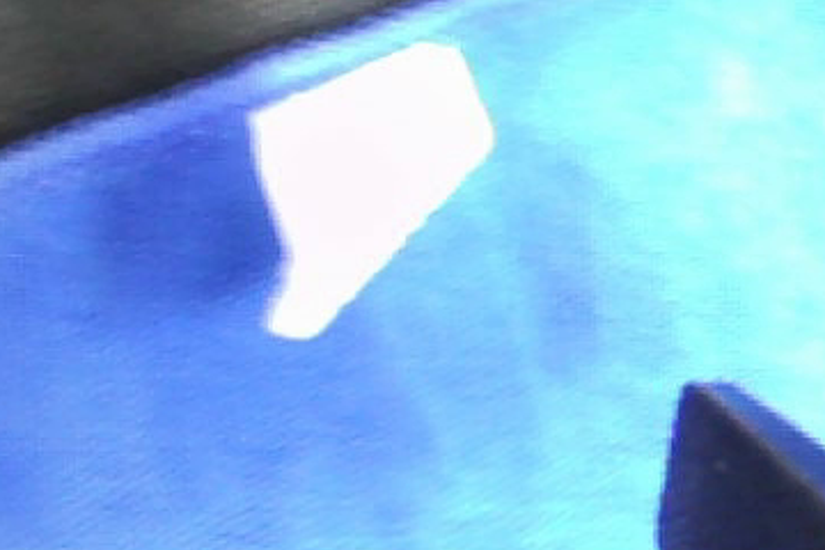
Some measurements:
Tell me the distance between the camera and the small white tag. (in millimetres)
135 mm
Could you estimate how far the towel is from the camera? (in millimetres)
151 mm
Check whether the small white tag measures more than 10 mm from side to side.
yes
